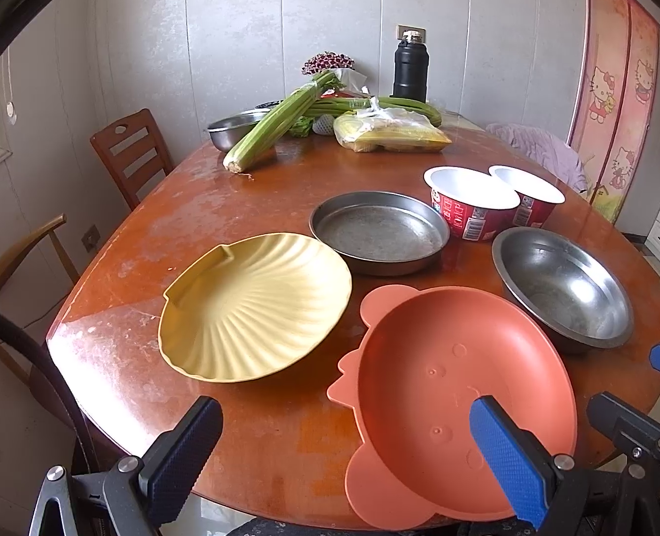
Prompt: hey which is further back, the spot at pixel x=430, y=386 or the spot at pixel x=140, y=244
Response: the spot at pixel x=140, y=244

Prompt: How much more distant than the spot at pixel x=378, y=383 is the spot at pixel x=421, y=334, in centimeters?
Response: approx. 3.1 cm

Prompt: Range to the spot at pixel x=465, y=210, in centimeters?
Response: approx. 27.2 cm

Prompt: How much distance separates the camera from the spot at pixel x=439, y=95, in centimeters?
Response: approx. 114.7 cm

Prompt: The spot at pixel x=603, y=367 — depth, in centimeters?
Response: approx. 16.4 cm

Prompt: Estimate, in the real 3D scene, the distance from the spot at pixel x=421, y=334 to the spot at pixel x=603, y=367. (Unit: centimeters)
Response: approx. 17.2 cm

Prompt: The spot at pixel x=430, y=386 is how far from the spot at pixel x=140, y=244, in centimeters?
Response: approx. 37.1 cm

